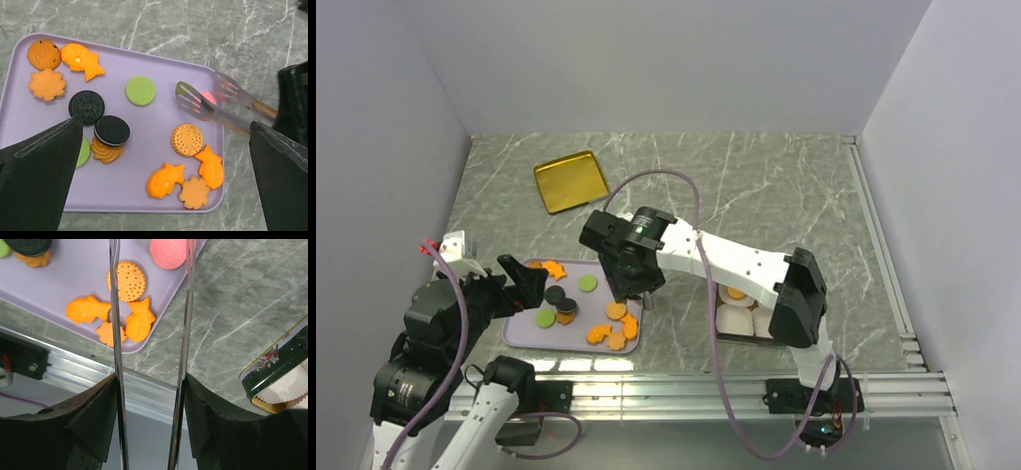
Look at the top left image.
(1) Right or left: which way to slide the gripper toward the lavender tray at pixel 20,112?
Solution: Left.
(2) Looking down the gripper's axis, how far ahead of the tips is the lavender tray at pixel 20,112, in cm?
Solution: 12.5 cm.
